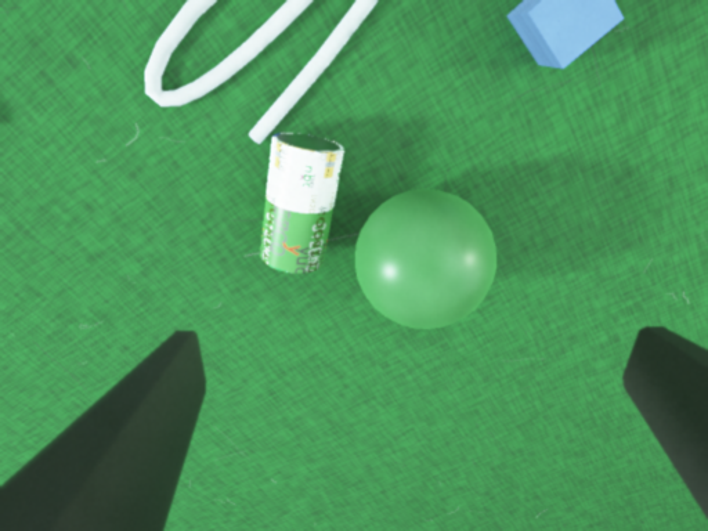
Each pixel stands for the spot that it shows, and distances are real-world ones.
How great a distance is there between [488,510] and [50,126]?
0.396 m

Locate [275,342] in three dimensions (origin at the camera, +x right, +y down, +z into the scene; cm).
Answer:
(-4.9, 4.8, 27.7)

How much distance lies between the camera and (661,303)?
10.38 inches

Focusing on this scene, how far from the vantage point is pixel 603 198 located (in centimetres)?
23.3

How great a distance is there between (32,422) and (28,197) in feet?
0.569

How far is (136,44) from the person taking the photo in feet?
0.654

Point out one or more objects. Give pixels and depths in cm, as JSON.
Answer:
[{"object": "battery", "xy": [299, 201], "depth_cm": 19.9}, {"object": "ball", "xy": [425, 259], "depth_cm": 17.9}, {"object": "cube", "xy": [563, 26], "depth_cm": 17.3}]

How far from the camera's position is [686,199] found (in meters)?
0.234

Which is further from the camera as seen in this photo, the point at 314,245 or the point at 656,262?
the point at 656,262

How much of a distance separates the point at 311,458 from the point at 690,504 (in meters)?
0.305

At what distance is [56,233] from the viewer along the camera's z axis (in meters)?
0.242

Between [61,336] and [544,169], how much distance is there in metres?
0.300

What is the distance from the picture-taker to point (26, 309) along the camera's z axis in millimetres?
265

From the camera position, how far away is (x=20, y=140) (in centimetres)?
21.9

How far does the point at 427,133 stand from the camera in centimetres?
21.8

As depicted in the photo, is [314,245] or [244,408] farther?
[244,408]

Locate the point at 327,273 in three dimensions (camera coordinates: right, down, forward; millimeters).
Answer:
(-16, 4, 254)

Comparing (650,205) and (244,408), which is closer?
(650,205)
